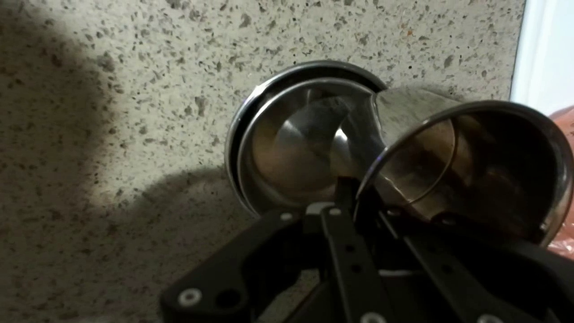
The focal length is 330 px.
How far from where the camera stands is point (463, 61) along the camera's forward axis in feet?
0.826

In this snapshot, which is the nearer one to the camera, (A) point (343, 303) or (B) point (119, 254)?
(A) point (343, 303)

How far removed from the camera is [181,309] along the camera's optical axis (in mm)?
80

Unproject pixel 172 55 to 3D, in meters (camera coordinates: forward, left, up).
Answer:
(0.215, 0.076, 0.070)

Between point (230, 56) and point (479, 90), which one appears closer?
point (230, 56)

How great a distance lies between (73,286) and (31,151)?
4.74 inches

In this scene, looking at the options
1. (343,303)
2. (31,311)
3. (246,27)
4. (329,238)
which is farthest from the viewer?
(31,311)

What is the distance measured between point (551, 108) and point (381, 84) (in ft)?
0.534

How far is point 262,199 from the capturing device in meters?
0.256

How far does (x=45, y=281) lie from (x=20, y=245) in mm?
38

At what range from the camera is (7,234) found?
0.244m

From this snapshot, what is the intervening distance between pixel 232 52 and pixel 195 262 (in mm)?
178

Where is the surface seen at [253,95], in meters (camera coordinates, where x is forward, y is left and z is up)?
(0.219, 0.024, 0.044)

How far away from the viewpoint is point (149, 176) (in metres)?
0.245

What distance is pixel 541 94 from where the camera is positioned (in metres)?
0.270

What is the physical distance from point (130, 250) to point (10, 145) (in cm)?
11.1

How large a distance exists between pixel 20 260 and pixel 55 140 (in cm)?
10.8

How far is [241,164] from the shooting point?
0.232m

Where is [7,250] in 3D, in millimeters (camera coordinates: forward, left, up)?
(249, 213, -67)

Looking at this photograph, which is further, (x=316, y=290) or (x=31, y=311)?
(x=31, y=311)

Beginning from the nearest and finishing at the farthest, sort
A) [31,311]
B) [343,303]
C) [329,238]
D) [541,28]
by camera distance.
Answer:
[343,303]
[329,238]
[541,28]
[31,311]

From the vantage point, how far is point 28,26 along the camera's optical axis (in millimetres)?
195

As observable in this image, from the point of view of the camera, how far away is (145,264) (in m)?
0.276
